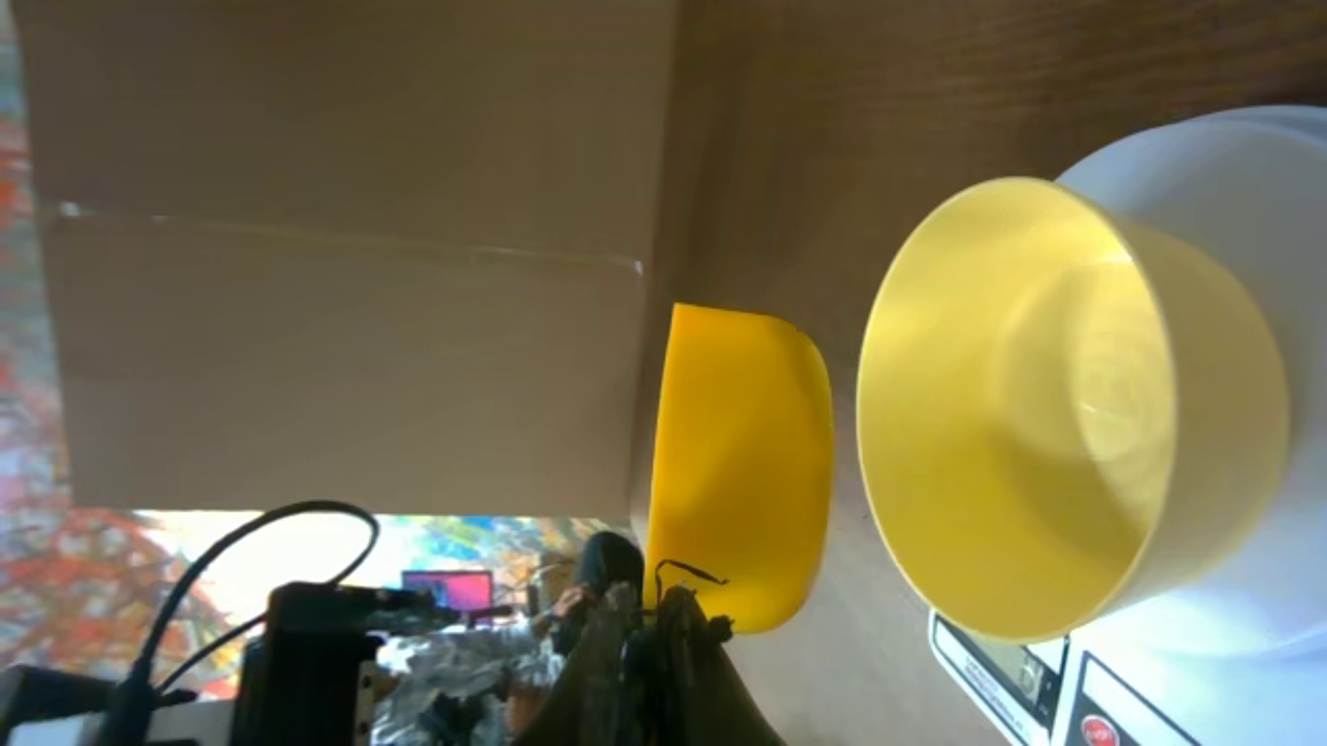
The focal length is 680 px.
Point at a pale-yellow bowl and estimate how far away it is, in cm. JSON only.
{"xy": [1075, 421], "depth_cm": 19.8}
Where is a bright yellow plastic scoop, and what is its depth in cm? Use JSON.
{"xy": [743, 438], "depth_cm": 10.9}
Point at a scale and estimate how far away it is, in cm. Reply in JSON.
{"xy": [1195, 670], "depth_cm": 17.8}
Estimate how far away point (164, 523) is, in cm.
234.4
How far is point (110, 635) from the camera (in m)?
2.41
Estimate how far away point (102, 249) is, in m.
0.82
